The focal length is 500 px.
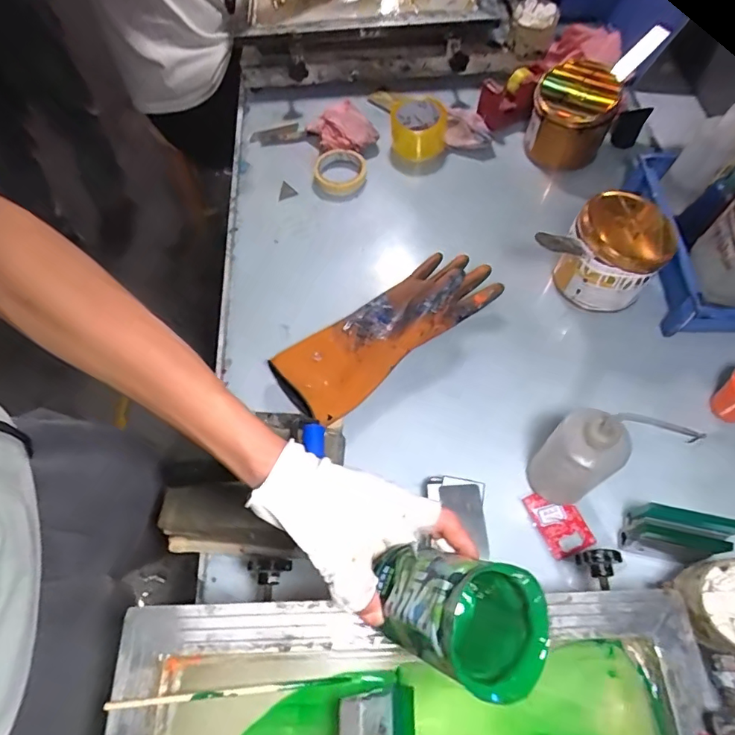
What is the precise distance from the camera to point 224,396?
0.36 m

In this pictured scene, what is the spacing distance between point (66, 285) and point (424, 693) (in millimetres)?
431

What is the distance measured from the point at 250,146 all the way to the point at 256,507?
860 mm

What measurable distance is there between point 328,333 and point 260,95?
0.66 m

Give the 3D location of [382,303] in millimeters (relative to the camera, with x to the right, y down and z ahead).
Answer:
(21, -94, 734)

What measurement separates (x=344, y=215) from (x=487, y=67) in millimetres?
499

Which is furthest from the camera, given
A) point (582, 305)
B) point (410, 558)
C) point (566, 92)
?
point (566, 92)

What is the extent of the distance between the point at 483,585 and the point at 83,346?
0.32m

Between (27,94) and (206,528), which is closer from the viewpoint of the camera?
(206,528)

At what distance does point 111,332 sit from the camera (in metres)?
0.34

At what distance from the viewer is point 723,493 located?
24.84 inches

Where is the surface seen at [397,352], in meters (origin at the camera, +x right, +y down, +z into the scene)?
(0.042, -0.020, 0.688)

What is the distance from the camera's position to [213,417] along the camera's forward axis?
354 mm

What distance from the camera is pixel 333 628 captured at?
1.413 ft

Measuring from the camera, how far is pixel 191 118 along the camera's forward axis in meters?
1.29

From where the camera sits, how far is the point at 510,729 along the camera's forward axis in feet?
1.40

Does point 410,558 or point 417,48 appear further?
point 417,48

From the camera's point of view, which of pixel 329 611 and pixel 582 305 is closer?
pixel 329 611

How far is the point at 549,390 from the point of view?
70.1 centimetres

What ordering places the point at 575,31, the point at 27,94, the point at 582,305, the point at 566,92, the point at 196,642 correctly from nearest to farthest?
the point at 196,642
the point at 582,305
the point at 566,92
the point at 575,31
the point at 27,94

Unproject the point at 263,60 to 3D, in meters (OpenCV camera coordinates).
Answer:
(-0.214, -0.632, 1.025)

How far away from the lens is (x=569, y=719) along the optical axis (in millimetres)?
436

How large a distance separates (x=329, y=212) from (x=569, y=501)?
0.60 m
